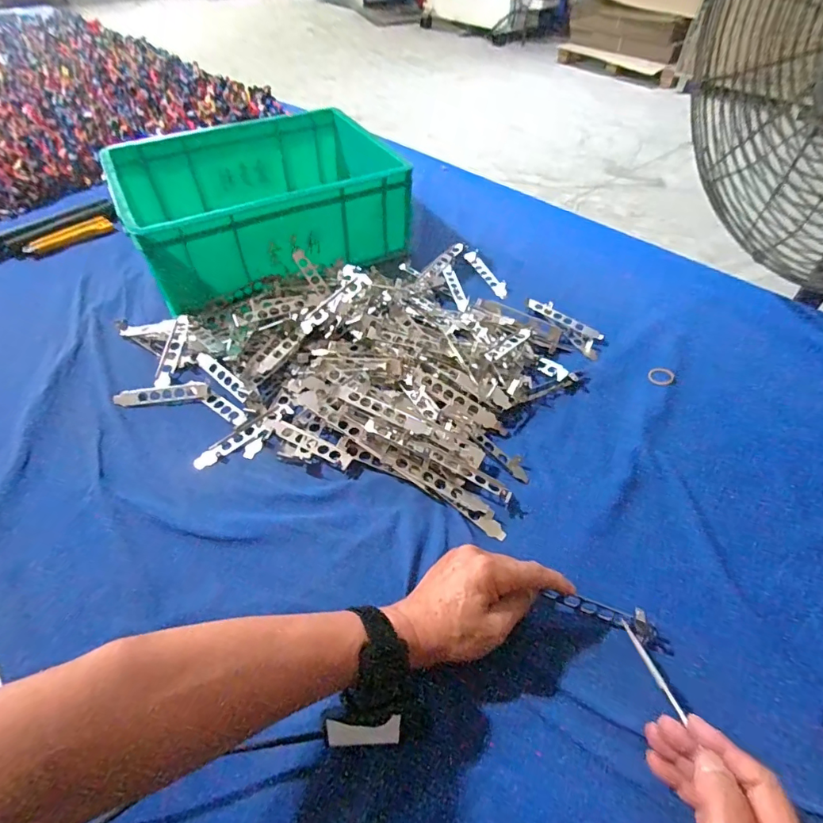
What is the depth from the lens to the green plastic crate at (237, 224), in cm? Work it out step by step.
Edges: (131, 238), (410, 164)
True span across the line of sight ≈ 47.4 cm
Span in the image = √((410 − 131)² + (238 − 164)²) = 289 px
Focal length ≈ 470 px
Depth = focal length × true span / span in the image = 470 × 47.4 / 289 = 77.1 cm
